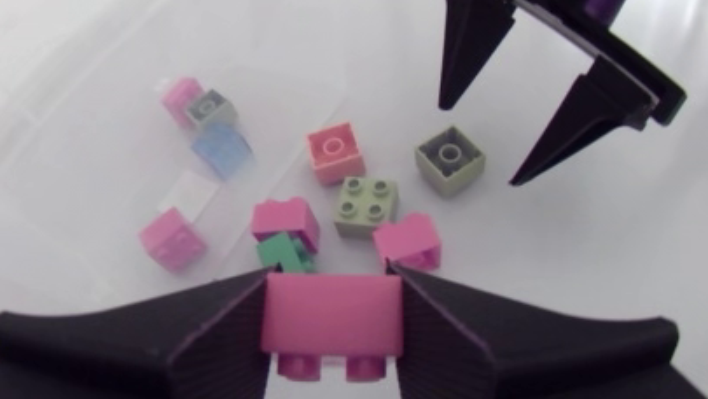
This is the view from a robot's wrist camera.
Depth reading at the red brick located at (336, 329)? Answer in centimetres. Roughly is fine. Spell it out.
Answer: nine centimetres
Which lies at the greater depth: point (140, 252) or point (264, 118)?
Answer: point (264, 118)
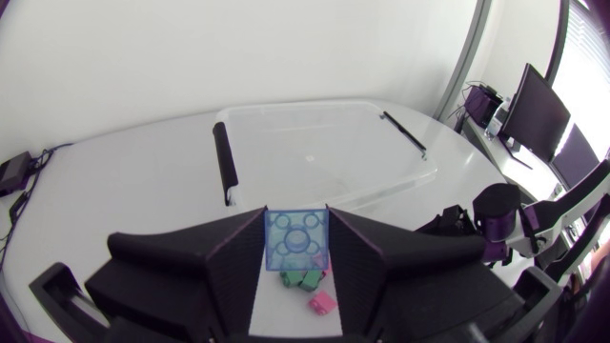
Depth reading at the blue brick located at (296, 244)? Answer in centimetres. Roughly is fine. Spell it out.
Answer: ten centimetres
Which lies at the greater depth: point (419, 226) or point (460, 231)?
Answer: point (419, 226)
